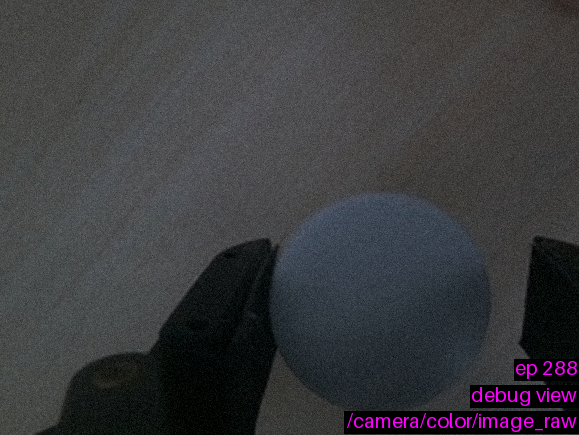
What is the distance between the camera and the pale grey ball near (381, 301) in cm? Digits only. 8.8
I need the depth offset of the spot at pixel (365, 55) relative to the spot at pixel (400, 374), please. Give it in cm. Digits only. 5.3
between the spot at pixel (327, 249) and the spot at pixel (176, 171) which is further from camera spot at pixel (176, 171)
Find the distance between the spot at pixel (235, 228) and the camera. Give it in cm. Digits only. 14.4
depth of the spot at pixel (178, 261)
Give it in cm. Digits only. 14.5
